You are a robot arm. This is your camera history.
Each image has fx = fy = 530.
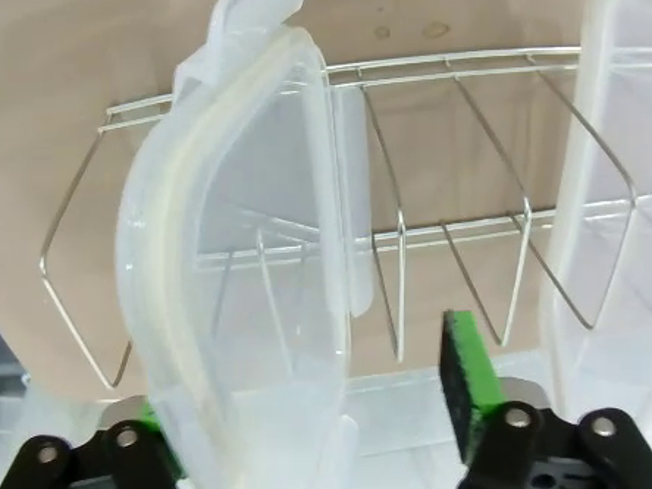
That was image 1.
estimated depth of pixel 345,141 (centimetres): 24
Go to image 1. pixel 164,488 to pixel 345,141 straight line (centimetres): 18
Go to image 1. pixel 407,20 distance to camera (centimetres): 20
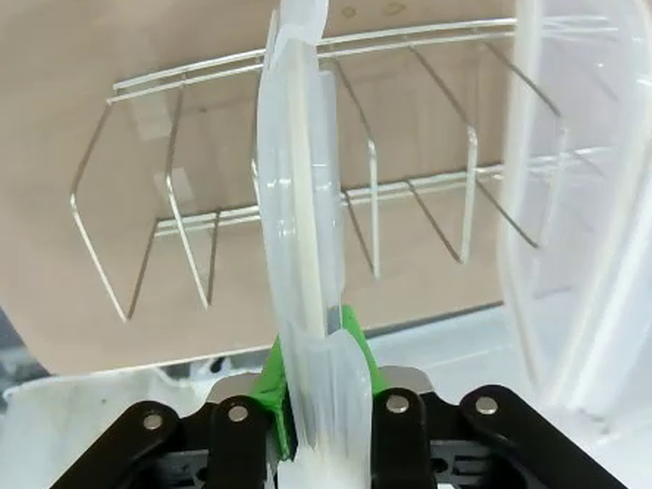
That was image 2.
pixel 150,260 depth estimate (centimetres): 32
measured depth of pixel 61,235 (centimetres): 30
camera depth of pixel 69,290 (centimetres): 33
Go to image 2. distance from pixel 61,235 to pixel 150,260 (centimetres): 6
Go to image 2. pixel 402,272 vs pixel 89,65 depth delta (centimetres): 10
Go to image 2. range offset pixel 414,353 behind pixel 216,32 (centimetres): 143
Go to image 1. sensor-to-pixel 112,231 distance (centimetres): 26
